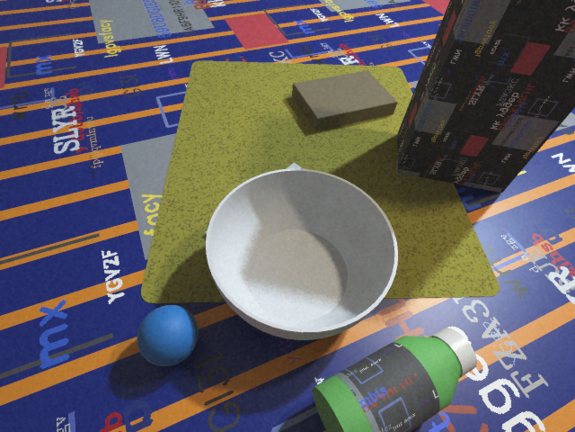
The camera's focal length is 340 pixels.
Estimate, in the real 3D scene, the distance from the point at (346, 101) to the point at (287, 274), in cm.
24

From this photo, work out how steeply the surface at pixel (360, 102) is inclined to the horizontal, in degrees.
0

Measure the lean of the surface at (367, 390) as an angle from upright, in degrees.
75

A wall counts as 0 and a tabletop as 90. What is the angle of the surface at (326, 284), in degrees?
90

